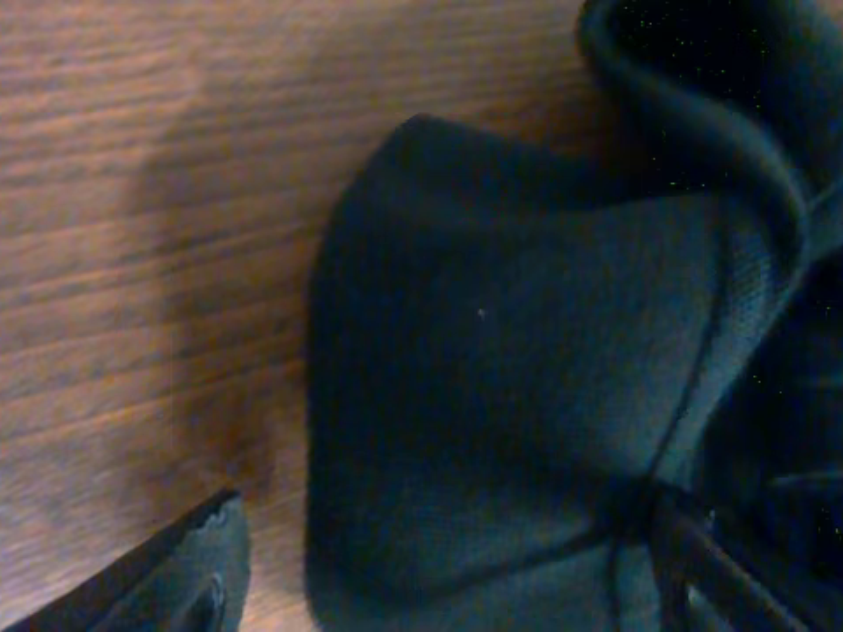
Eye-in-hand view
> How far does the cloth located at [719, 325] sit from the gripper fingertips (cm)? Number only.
5
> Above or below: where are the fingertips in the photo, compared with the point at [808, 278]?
below
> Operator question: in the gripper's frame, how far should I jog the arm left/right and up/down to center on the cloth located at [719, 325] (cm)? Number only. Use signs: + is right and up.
[4, 3]
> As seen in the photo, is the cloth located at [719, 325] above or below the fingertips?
above
